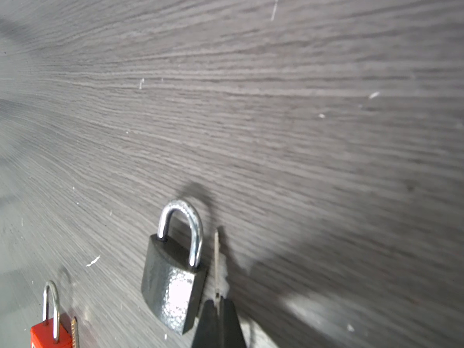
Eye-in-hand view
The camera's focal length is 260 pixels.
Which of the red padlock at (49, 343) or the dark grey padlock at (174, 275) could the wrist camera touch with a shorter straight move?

The dark grey padlock

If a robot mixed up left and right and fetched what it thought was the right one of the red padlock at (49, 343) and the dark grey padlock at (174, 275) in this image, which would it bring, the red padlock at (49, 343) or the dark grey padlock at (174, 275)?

The red padlock

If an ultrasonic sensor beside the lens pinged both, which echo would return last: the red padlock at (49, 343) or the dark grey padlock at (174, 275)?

The red padlock

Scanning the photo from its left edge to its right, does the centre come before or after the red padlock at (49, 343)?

After

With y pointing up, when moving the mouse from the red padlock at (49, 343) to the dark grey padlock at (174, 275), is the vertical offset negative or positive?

Positive

